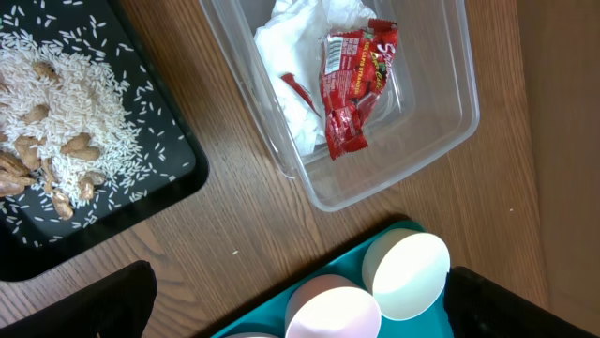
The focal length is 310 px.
- The red snack wrapper seen at (359, 51) — how wide is it in reality? Answer in a sentence.
- The red snack wrapper seen at (359, 51) is roughly 60 mm across.
- Give the depth of the red snack wrapper seen at (359, 51) relative to the camera. Answer in a sentence.
- The scene depth at the red snack wrapper seen at (359, 51) is 271 mm.
- I'd like the distance from the camera to the rice seen at (88, 112). Answer in a sentence.
- From the viewpoint of this photo, the rice seen at (88, 112) is 255 mm away.
- Length of the red snack wrapper seen at (359, 51) (longest side)? Answer in a sentence.
- The object referred to as the red snack wrapper seen at (359, 51) is roughly 116 mm long.
- Kindly provide the distance between the black tray seen at (57, 239) and the red snack wrapper seen at (359, 51). Answer in a sentence.
- Measured in 3D, the distance from the black tray seen at (57, 239) to the red snack wrapper seen at (359, 51) is 323 mm.
